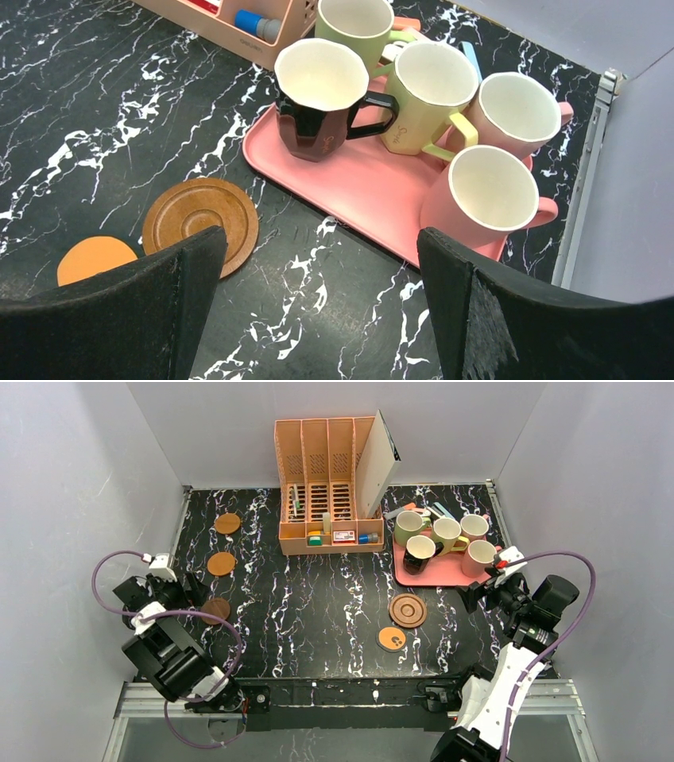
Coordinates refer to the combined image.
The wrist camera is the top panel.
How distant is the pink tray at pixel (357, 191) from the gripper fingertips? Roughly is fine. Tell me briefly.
0.24 meters away.
